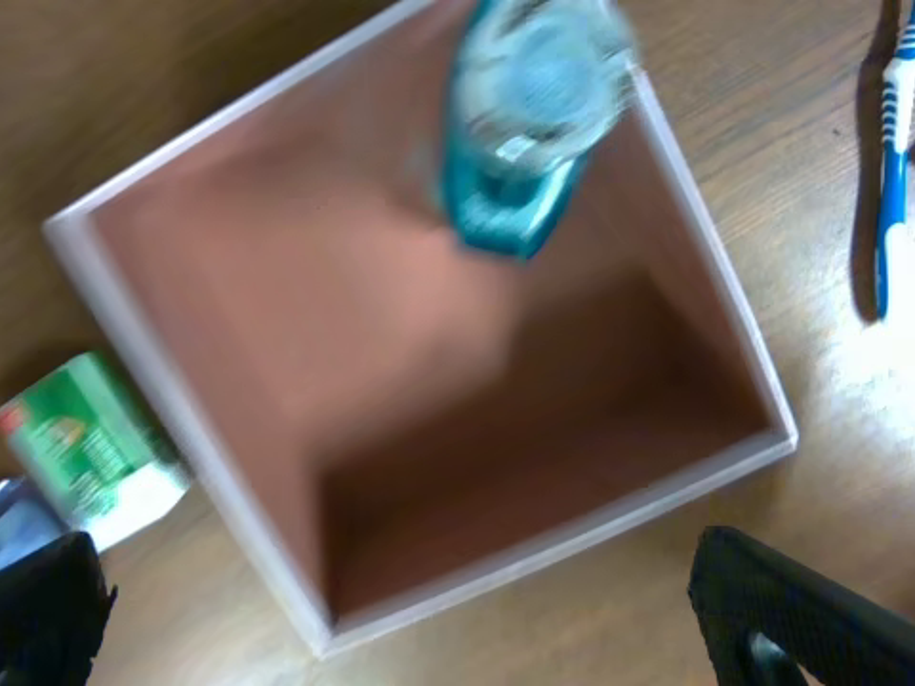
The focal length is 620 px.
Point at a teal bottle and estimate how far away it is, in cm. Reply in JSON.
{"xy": [538, 94], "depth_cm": 11.0}
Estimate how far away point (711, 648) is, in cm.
9.1
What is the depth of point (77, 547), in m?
0.09
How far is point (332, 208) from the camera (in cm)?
29.2
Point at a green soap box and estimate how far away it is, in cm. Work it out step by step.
Position in the image: (88, 446)
Edge pixels: (40, 380), (146, 525)
Apparent span = √((146 - 40)² + (525 - 380)²) = 180 px
Actual span ≈ 8.7 cm
Distance from the camera = focal length × actual span / apparent span = 620 × 8.7 / 180 = 30.0 cm
